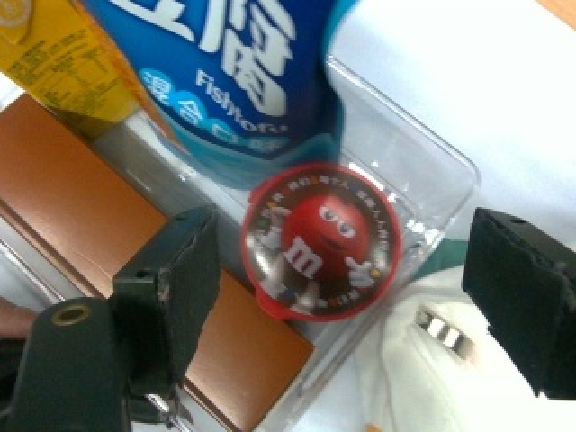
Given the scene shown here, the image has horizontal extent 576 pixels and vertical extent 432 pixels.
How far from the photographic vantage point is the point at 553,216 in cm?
23.8

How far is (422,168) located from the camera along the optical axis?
9.67 inches

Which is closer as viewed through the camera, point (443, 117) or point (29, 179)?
point (29, 179)

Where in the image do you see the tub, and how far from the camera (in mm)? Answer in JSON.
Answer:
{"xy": [323, 240], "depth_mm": 146}

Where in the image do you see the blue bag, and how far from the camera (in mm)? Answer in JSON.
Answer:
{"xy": [233, 72], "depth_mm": 113}

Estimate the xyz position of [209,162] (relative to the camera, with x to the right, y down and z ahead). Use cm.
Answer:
(-3.7, -2.5, 18.6)

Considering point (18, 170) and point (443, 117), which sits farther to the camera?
point (443, 117)

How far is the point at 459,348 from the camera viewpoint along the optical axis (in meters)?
0.17

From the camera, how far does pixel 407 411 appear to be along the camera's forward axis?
0.14 metres

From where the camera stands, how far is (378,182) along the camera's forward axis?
24.4 centimetres

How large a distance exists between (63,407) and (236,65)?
91 mm

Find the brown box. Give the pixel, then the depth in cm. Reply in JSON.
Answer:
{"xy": [85, 234], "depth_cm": 17.5}

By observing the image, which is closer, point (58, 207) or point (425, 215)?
point (58, 207)

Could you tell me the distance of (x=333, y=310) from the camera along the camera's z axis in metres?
0.14

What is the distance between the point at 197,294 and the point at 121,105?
18.8cm

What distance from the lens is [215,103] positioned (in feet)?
0.42

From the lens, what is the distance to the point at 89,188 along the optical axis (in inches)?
7.09

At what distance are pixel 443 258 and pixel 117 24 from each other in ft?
0.63

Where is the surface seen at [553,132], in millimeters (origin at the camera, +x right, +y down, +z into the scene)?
(176, -56, 250)

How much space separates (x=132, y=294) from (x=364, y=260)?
0.314ft
